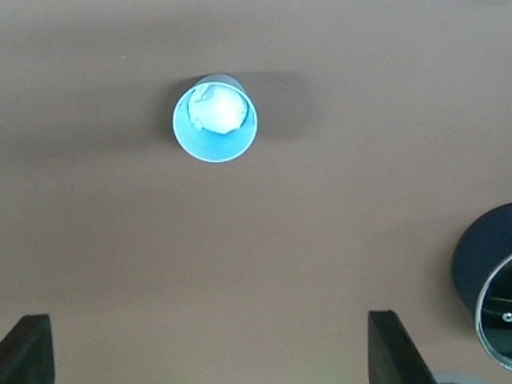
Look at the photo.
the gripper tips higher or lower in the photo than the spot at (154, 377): higher
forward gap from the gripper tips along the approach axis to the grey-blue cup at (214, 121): 39.0 centimetres
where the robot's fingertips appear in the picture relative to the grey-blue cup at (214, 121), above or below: below
